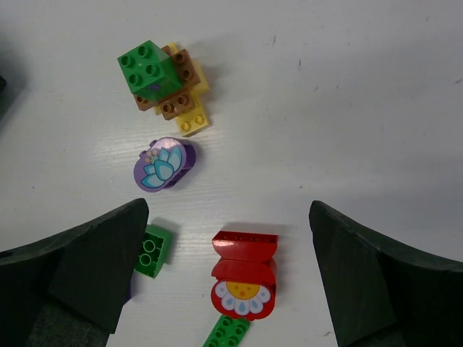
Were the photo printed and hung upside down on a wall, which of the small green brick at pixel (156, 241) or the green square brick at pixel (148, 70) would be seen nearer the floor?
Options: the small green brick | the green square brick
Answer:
the green square brick
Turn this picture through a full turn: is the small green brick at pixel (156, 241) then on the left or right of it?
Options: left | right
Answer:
left
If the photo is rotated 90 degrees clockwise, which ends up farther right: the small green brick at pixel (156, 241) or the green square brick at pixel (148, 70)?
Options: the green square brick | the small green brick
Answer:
the green square brick
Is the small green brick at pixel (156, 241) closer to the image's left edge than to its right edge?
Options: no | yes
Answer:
yes
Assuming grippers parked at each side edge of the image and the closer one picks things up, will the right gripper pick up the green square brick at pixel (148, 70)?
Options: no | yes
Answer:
no
